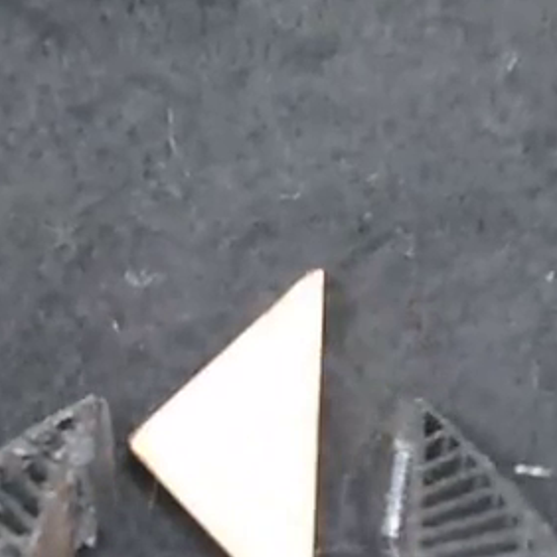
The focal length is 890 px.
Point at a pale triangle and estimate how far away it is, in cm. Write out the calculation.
Pixel: (230, 443)
Edges: (131, 445), (316, 452)
Size in pixels = sqrt((316 - 131)^2 + (452 - 445)^2) = 185 px
Real size ≈ 2.5 cm
Depth = focal length * real size / size in pixels = 890 * 2.5 / 185 = 12.0 cm
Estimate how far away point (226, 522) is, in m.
0.12
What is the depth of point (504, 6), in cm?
12.0
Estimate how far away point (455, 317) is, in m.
0.12
